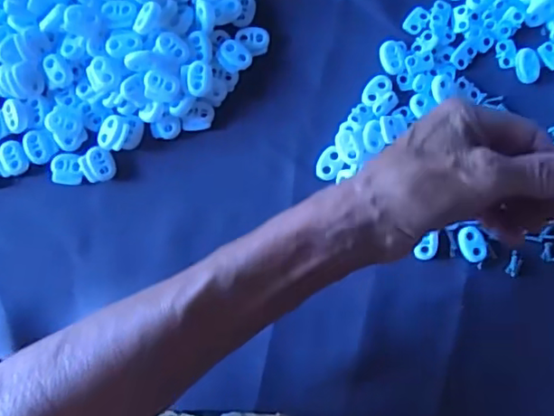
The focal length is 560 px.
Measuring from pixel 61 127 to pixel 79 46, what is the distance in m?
0.052

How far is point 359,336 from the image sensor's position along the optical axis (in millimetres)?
352

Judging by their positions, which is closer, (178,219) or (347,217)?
(347,217)

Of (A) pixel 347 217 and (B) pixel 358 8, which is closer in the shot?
(A) pixel 347 217

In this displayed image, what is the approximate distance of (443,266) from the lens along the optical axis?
13.74 inches

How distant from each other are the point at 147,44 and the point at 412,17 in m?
0.171

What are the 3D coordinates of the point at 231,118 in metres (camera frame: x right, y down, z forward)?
(-0.029, -0.058, 0.366)

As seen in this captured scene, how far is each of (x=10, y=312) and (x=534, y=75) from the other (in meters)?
0.360

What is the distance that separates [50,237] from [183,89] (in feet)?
0.406

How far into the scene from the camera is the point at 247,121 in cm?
36.6

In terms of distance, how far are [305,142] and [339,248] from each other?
0.118 m

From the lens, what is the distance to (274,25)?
14.35 inches

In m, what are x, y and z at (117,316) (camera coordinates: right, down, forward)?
(-0.071, 0.049, 0.267)

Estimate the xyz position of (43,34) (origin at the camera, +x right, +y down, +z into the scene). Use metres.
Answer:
(-0.147, -0.110, 0.361)

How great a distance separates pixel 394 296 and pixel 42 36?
0.901 feet

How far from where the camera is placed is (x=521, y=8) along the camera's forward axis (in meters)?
0.346

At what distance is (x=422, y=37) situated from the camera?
1.163 feet

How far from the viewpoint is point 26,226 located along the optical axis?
370 mm

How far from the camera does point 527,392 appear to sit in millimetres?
344

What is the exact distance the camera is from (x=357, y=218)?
25.1cm
